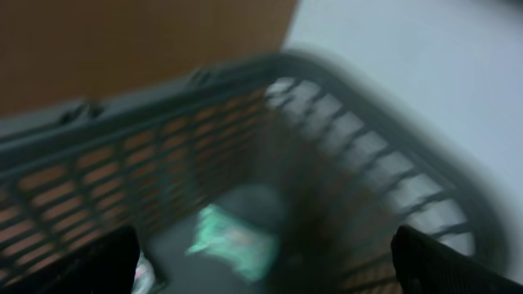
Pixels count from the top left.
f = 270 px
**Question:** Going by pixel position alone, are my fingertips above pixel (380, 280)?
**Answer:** Yes.

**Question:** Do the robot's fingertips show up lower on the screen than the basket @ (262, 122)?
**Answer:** Yes.

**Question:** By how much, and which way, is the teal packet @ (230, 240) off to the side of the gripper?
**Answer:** The left/right displacement of the teal packet @ (230, 240) relative to the tool tip is 1.9 inches left.

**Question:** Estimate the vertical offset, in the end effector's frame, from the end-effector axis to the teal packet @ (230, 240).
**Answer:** The up/down move of the end effector in its own frame that lines it up with the teal packet @ (230, 240) is 8.8 inches down.

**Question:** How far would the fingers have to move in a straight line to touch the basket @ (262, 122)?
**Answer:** Measured at the fingertips, my distance to the basket @ (262, 122) is 10.6 inches.

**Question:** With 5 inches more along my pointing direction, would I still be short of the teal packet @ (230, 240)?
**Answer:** Yes

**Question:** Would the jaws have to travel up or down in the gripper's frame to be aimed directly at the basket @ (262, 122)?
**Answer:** In the gripper frame, the vertical direction toward the basket @ (262, 122) is down.

